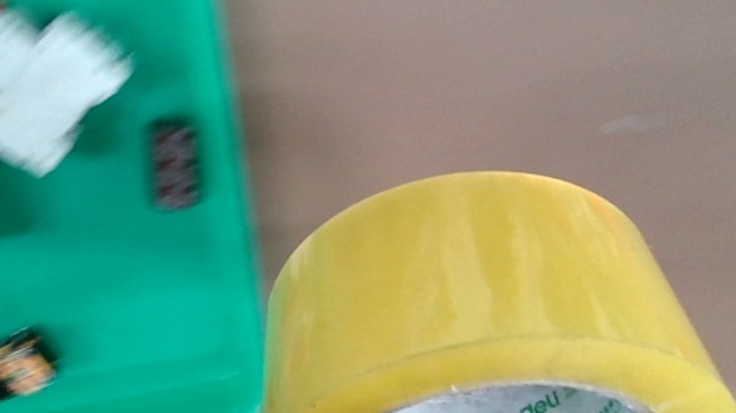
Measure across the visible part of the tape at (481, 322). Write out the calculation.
Physical size ≈ 9.0 cm
Opposite edges: (269, 359), (713, 362)
Size in pixels = √((713 − 269)² + (362 − 359)²) = 444 px
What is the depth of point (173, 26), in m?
0.363
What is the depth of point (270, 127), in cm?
40.3
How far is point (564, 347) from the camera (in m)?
0.110
